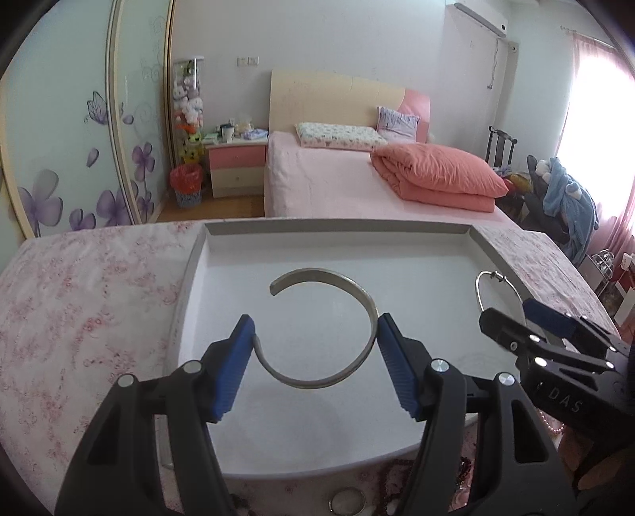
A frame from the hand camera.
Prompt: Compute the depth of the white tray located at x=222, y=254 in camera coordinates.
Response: 225mm.

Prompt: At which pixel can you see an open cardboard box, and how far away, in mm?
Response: I can't tell, because I don't see any open cardboard box.

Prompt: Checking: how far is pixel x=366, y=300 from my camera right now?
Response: 132mm.

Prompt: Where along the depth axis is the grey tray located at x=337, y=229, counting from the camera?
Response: 248mm.

